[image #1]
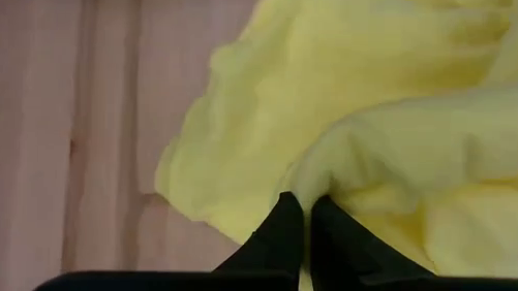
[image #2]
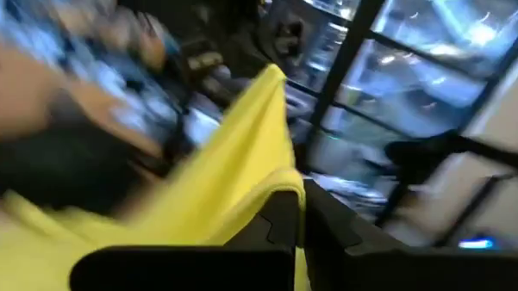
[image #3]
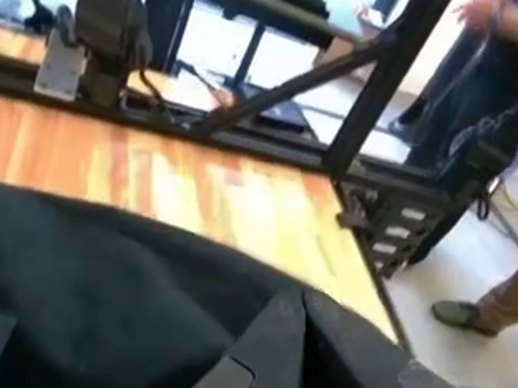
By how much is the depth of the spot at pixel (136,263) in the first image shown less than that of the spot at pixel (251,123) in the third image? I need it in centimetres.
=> 54.3
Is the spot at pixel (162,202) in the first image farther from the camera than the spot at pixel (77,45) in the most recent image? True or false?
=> False
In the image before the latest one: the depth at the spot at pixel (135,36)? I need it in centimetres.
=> 197.8
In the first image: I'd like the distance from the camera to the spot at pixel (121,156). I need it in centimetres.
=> 27.4
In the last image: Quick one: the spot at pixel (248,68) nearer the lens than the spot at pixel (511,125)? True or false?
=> False
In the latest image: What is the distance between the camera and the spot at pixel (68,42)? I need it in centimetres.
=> 72.6
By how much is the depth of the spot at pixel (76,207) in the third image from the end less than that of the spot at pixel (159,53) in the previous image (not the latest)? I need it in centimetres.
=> 168.5
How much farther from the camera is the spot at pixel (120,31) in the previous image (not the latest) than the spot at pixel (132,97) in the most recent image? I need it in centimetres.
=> 126.4
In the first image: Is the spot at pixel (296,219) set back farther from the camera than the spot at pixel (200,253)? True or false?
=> False
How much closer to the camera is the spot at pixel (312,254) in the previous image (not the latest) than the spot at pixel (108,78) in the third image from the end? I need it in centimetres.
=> 21.5
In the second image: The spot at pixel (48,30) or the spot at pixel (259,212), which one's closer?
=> spot at pixel (259,212)
